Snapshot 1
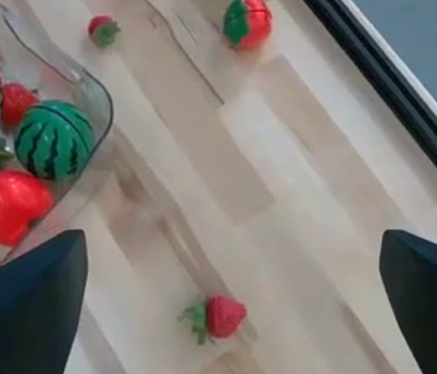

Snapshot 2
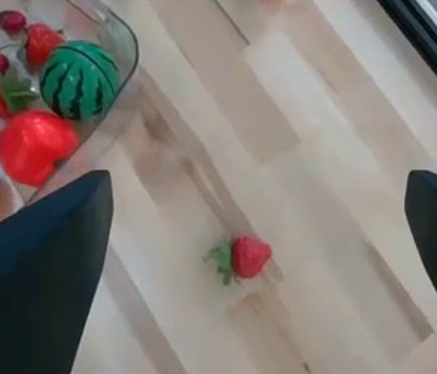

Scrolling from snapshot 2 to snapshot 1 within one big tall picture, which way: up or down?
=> up
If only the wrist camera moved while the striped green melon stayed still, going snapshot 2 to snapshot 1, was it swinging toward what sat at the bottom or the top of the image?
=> the top
